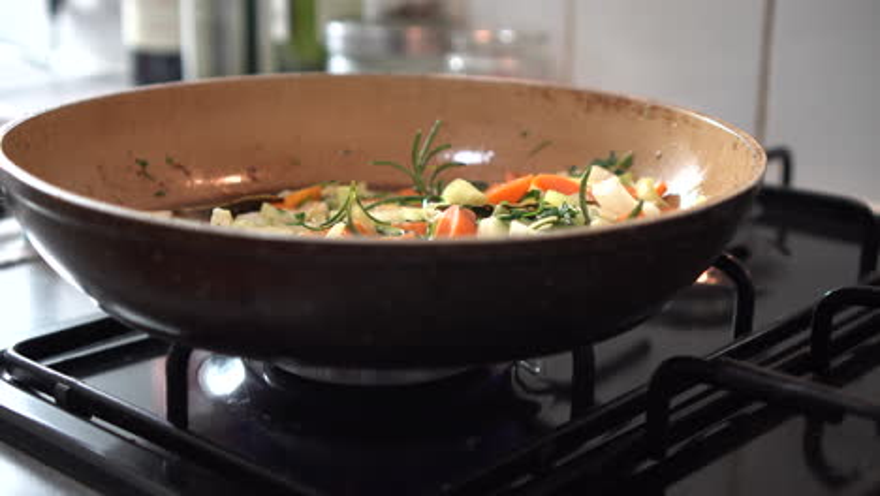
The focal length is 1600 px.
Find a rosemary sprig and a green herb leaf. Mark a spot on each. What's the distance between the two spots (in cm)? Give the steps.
Rosemary sprig: pixel (343, 215), depth ≈ 60.1 cm
Green herb leaf: pixel (424, 162), depth ≈ 65.6 cm
Difference in the image plane ≈ 3.8 cm
Depth difference = 65.6 − 60.1 = 5.5 cm
Distance = √(difference in the image plane² + depth difference²) = √(3.8² + 5.5²) = 6.7 cm
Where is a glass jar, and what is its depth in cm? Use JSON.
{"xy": [501, 53], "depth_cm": 97.6}
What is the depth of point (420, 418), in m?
0.526
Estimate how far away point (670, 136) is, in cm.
63.0
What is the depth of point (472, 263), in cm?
44.5
